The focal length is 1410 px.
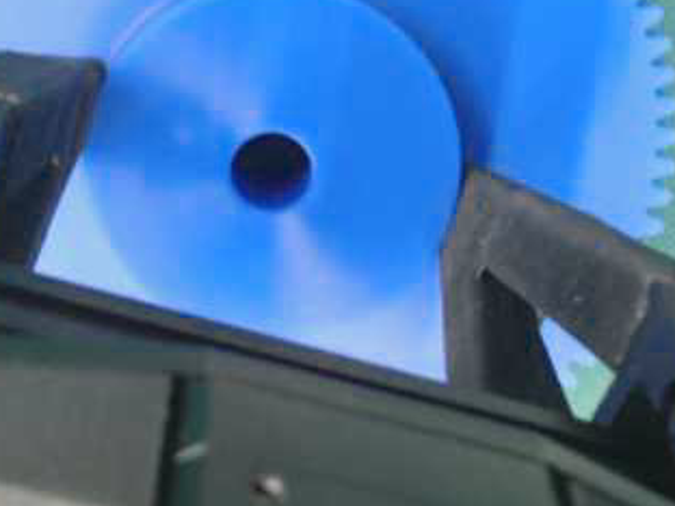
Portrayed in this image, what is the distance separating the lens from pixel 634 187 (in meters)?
0.196

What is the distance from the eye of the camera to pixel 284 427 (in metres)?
0.099

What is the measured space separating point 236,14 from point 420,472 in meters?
0.094

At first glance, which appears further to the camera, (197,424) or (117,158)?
(117,158)

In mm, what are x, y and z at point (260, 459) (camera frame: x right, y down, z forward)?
(-5, 14, 95)

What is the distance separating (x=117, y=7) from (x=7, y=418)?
0.318 ft

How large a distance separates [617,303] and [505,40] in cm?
4.9

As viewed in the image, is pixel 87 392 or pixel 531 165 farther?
pixel 531 165

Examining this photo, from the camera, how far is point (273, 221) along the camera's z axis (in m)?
0.186

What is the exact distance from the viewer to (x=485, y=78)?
0.620ft

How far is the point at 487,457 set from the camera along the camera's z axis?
104 mm

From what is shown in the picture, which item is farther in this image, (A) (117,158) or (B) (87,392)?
(A) (117,158)

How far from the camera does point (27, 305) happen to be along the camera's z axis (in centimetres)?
12.6

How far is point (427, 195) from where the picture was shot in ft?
0.615

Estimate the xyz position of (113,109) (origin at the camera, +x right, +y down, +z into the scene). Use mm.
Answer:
(-29, -19, 180)

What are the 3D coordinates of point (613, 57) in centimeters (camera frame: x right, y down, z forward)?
(3.7, -2.6, 19.1)

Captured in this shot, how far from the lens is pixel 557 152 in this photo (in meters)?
0.193

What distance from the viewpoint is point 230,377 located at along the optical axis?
0.103m

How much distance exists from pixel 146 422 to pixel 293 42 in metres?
0.092

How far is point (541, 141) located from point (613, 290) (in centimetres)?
4.3
